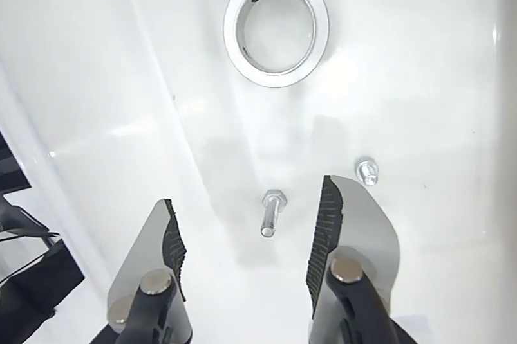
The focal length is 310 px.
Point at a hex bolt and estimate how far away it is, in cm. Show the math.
Position in the image: (269, 212)
Endpoints: (260, 234), (279, 189)
Apparent size = sqrt((279 - 260)**2 + (234 - 189)**2) = 49 px
Real size ~ 3.0 cm
Depth = focal length * real size / apparent size = 310 * 3.0 / 49 = 19.0 cm
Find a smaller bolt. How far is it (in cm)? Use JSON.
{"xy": [366, 171], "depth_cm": 17.1}
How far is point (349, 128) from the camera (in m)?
0.167
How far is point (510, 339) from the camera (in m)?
0.131
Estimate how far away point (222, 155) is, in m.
0.188
